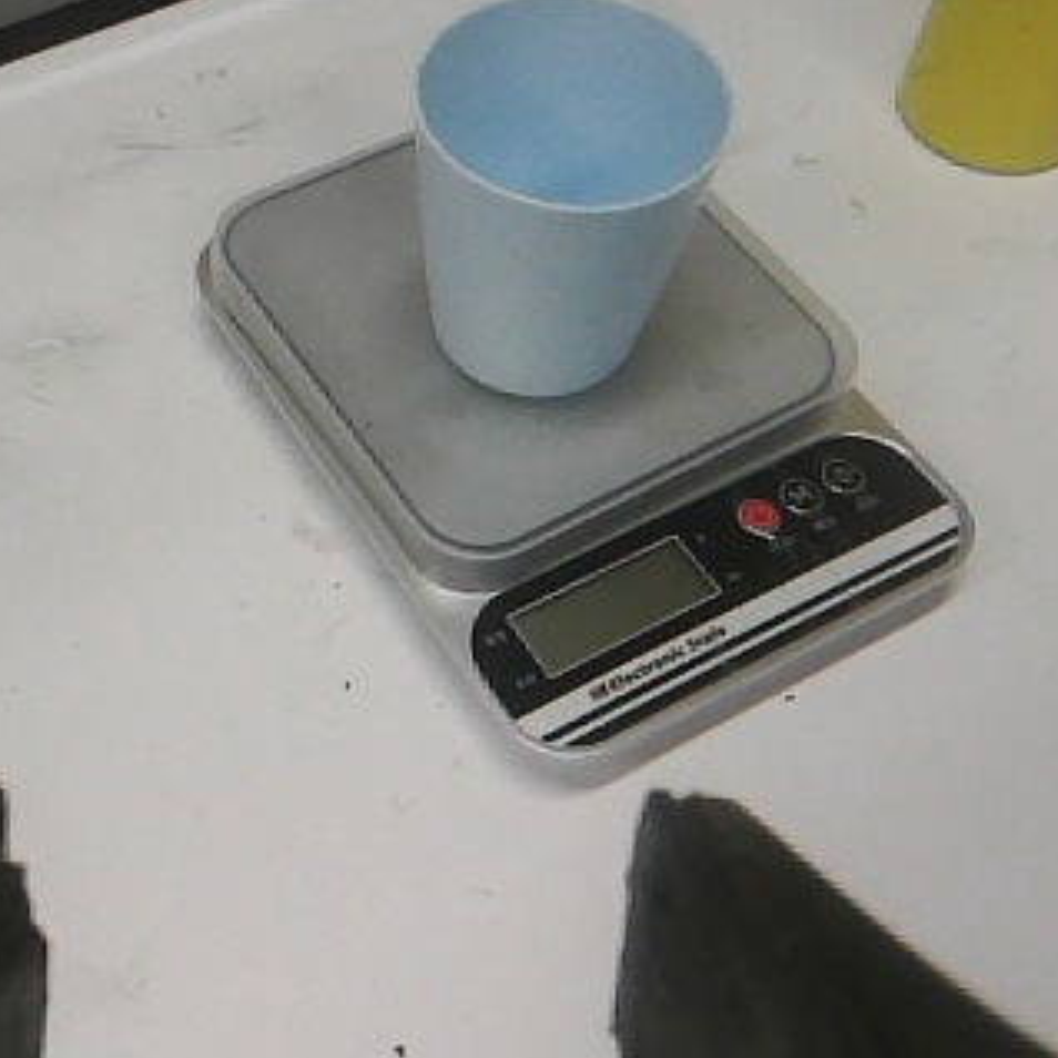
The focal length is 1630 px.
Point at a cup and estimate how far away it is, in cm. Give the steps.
Location: (570, 114)
Edge pixels: (420, 194), (697, 194)
Apparent span = 697 − 420 = 277 px
Real span ≈ 6.5 cm
Distance from the camera = focal length × real span / apparent span = 1630 × 6.5 / 277 = 38.2 cm
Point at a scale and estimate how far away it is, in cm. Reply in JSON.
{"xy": [637, 553], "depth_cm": 42.9}
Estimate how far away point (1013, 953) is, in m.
0.392
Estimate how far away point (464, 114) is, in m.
0.407
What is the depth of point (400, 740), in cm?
42.1
